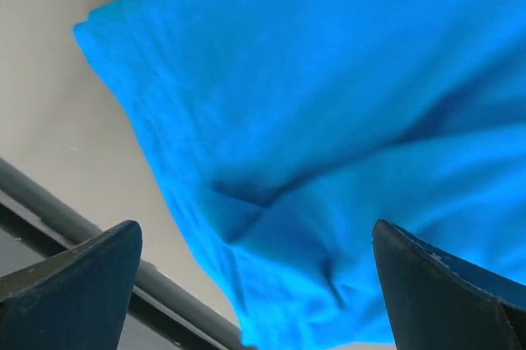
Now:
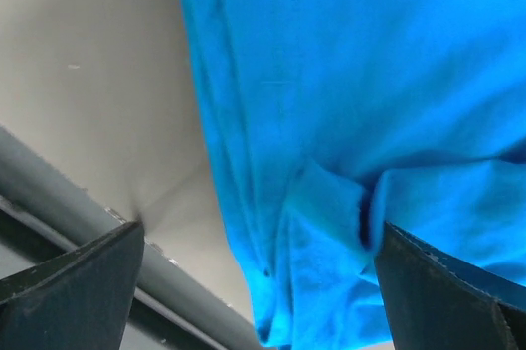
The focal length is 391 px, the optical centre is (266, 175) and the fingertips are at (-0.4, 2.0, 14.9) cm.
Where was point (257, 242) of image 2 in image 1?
[211, 256]
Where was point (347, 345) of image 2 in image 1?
[316, 347]
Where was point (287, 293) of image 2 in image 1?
[239, 298]
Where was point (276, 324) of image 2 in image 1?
[240, 322]
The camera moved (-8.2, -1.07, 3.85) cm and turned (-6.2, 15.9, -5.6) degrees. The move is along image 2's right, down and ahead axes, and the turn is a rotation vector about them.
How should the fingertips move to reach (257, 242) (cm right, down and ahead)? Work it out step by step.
In image 1: (211, 256)
Lens distortion: small
With the camera's turn undone = (211, 256) rotated by (6.2, -15.9, 5.6) degrees = (88, 206)
Parallax in x = 88 - 257 = -169 px
Pixels from centre = 88 - 266 = -178 px
Depth = (focal length * move right - pixels from centre * move ahead) / parallax = (391 * (-8.2) - (-178) * 3.85) / (-169) = (-3206.2 - (-685.3)) / (-169) = -2520.9 / (-169) = 14.9 cm
Right of the camera = (x - centre x) * depth / focal length = (257 - 266) * 14.9 / 391 = -0.3 cm
Down from the camera = (y - centre y) * depth / focal length = (242 - 175) * 14.9 / 391 = 2.6 cm
From the fingertips = (right, down, depth) - fingertips = (-0.3, 2.6, 14.9) - (-0.4, 2.0, 14.9) = (0.1, 0.6, 0.0) cm
Would the fingertips close on that exact spot? yes
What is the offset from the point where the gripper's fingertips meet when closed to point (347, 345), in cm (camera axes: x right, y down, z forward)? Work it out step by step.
In image 1: (316, 347)
Lens distortion: small
With the camera's turn undone = (316, 347) rotated by (6.2, -15.9, 5.6) degrees = (192, 298)
Parallax in x = 192 - 347 = -155 px
Pixels from centre = 192 - 266 = -74 px
Depth = (focal length * move right - pixels from centre * move ahead) / parallax = (391 * (-8.2) - (-74) * 3.85) / (-155) = (-3206.2 - (-284.9)) / (-155) = -2921.3 / (-155) = 18.8 cm
Right of the camera = (x - centre x) * depth / focal length = (347 - 266) * 18.8 / 391 = 3.9 cm
Down from the camera = (y - centre y) * depth / focal length = (345 - 175) * 18.8 / 391 = 8.2 cm
From the fingertips = (right, down, depth) - fingertips = (3.9, 8.2, 18.8) - (-0.4, 2.0, 14.9) = (4.3, 6.2, 3.9) cm
Would the fingertips close on that exact spot? no
